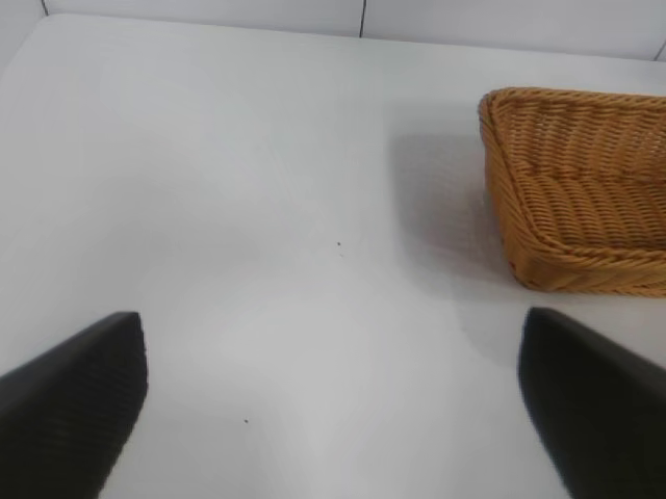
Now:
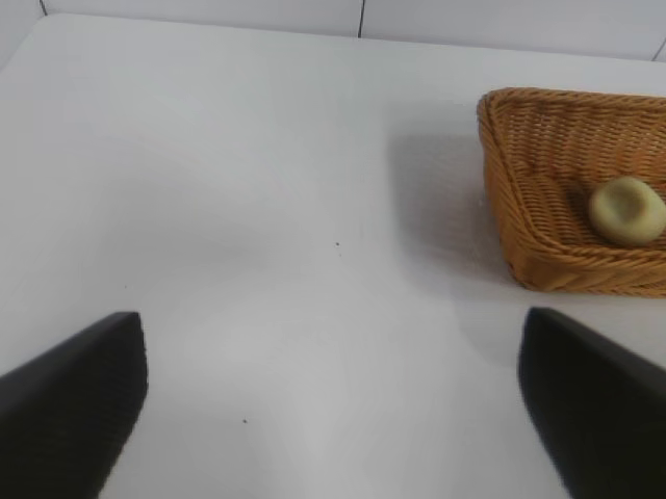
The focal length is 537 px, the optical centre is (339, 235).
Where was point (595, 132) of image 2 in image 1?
[597, 132]
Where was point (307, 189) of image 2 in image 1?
[308, 189]
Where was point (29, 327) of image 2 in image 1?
[30, 327]
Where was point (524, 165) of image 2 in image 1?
[526, 165]
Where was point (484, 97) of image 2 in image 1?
[486, 96]
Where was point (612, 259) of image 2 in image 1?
[614, 259]
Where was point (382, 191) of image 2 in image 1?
[383, 191]
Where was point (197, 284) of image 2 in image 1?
[197, 284]
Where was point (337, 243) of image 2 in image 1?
[338, 243]
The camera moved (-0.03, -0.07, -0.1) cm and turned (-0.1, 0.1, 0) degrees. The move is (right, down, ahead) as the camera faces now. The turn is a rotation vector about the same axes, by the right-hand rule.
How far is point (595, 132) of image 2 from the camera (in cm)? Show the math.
Match in image 1: (597, 132)
Lens distortion: small
Corrected for the turn = (597, 132) rotated by (0.1, -0.1, 0) degrees = (596, 131)
Parallax in x = 596 - 595 = 1 px, too small to triangulate
Depth ≈ 51.9 cm
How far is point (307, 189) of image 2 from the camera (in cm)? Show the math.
Match in image 1: (308, 189)
Lens distortion: small
Corrected for the turn = (308, 189) rotated by (0.1, -0.1, 0) degrees = (307, 188)
Parallax in y = 188 - 189 = -1 px, too small to triangulate
Depth ≈ 51.2 cm
